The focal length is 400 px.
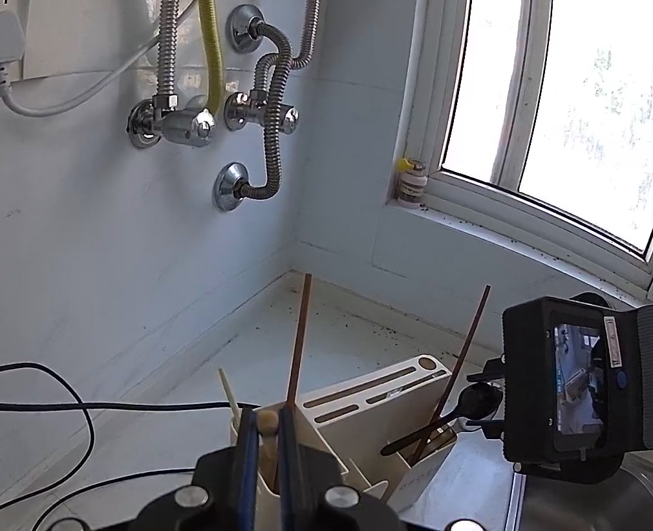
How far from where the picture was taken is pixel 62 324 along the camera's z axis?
30.5 cm

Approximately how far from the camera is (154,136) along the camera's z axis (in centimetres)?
33.3

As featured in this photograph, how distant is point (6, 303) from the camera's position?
241mm

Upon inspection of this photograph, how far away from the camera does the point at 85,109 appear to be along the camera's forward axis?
26.4cm

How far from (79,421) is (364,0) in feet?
2.331

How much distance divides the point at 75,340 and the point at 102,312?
0.041m

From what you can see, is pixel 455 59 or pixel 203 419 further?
pixel 455 59

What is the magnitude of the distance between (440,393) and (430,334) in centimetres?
33.0

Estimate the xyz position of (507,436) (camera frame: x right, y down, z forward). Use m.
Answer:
(0.101, 0.087, 0.184)

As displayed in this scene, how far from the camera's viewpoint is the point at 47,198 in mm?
258

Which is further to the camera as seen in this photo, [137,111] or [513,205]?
[513,205]

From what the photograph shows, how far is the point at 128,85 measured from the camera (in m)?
0.296

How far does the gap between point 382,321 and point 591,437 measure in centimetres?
55.3

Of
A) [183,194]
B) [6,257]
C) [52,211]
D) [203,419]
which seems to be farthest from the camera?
[203,419]

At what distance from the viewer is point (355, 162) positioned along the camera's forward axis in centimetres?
64.7

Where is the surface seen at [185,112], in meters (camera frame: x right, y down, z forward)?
(-0.115, -0.134, 0.306)

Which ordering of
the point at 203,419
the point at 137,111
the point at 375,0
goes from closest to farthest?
the point at 137,111
the point at 203,419
the point at 375,0

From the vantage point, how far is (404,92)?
0.573 meters

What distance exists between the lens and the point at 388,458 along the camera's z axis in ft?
1.129

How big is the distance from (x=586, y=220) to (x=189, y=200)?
0.675 meters

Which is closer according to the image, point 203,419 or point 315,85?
point 203,419

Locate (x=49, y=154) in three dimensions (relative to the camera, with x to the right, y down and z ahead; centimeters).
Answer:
(-20.9, -9.7, 24.6)

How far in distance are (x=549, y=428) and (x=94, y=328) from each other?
1.289 ft
